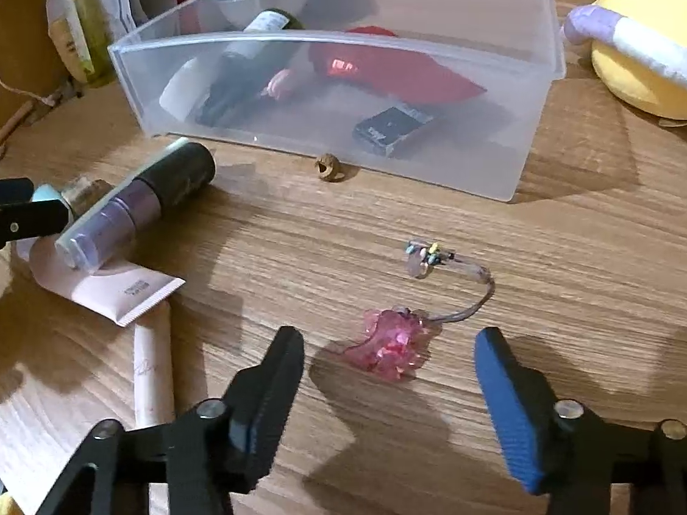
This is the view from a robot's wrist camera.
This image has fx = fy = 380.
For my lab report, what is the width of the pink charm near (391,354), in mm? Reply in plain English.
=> The width of the pink charm near (391,354) is 24 millimeters.
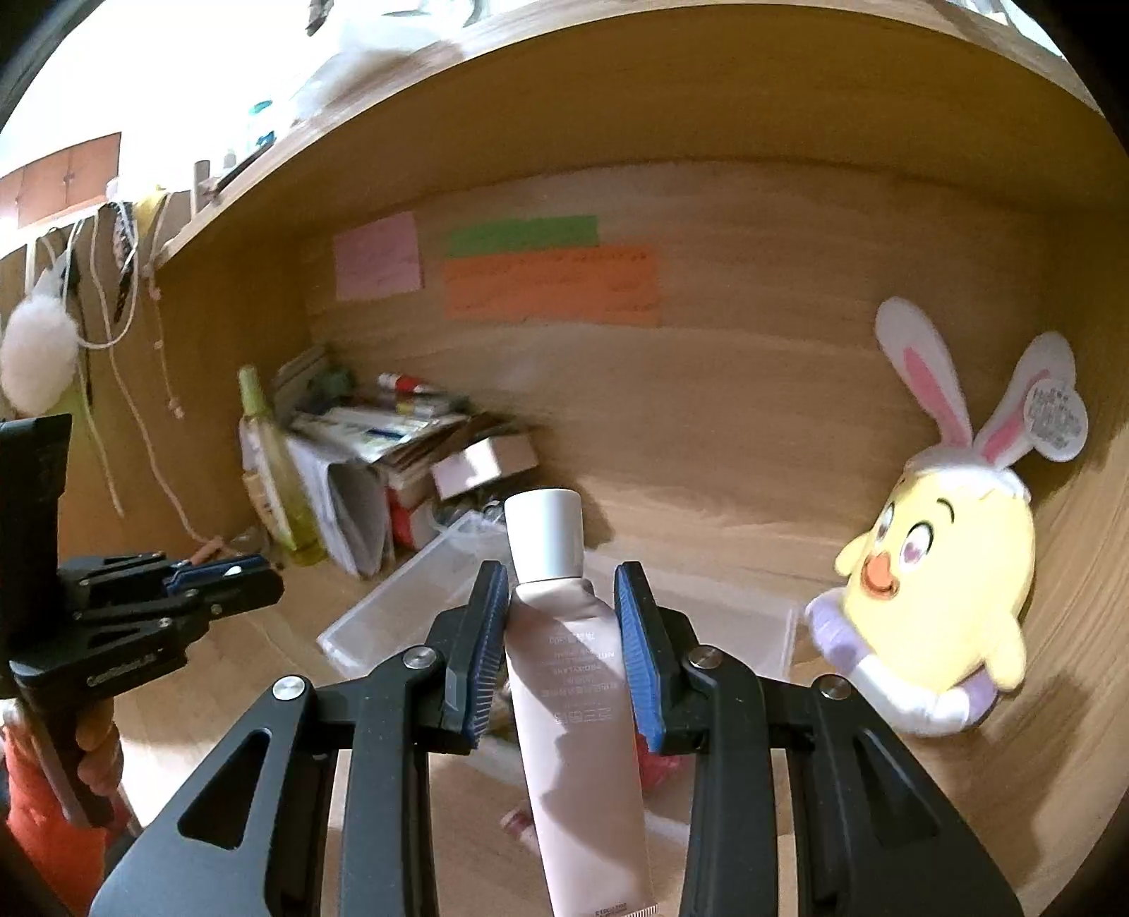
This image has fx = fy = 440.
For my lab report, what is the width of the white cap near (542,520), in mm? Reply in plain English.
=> The width of the white cap near (542,520) is 22 millimeters.
